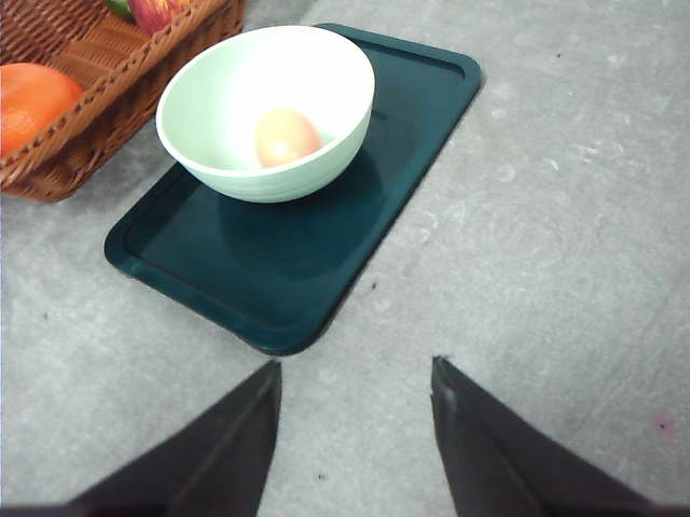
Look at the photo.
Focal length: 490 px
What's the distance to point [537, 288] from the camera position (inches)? 10.8in
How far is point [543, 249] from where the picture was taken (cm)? 28.7cm
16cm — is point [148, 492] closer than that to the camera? Yes
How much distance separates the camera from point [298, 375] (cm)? 26.4cm
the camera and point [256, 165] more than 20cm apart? Yes
